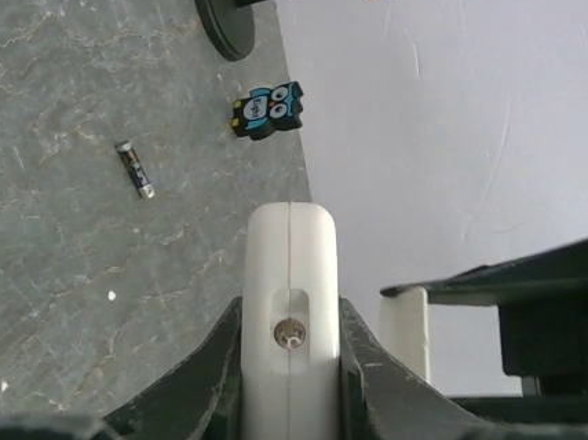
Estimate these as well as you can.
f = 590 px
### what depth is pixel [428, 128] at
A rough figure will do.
816 millimetres

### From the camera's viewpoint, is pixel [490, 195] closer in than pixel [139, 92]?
No

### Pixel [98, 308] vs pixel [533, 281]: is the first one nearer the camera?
No

